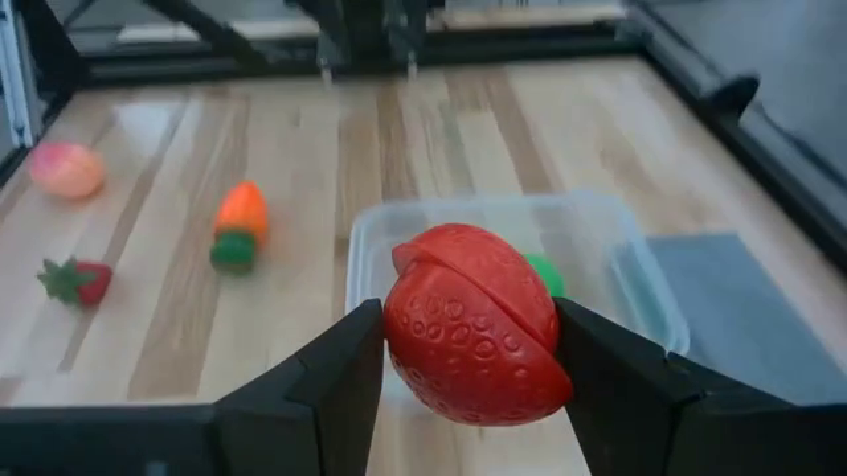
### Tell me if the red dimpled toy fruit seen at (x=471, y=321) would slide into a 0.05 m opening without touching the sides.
yes

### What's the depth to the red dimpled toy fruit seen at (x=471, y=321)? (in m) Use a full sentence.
The distance from the camera to the red dimpled toy fruit seen at (x=471, y=321) is 0.087 m.

